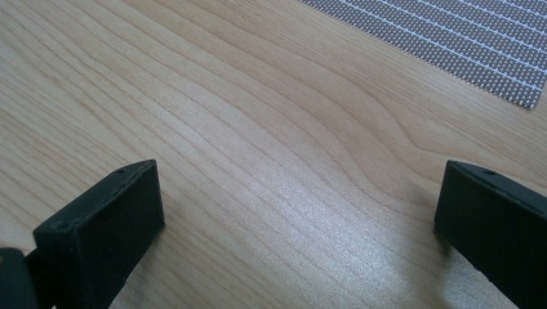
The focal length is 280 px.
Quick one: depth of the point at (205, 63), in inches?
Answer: ~5.1 inches
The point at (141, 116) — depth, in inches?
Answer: ~4.5 inches
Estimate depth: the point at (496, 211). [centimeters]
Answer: ~6.4 centimeters
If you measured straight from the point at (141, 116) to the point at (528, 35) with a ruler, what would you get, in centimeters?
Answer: ~18.5 centimeters
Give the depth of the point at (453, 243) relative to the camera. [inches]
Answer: ~3.3 inches
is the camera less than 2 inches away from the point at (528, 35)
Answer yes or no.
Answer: No
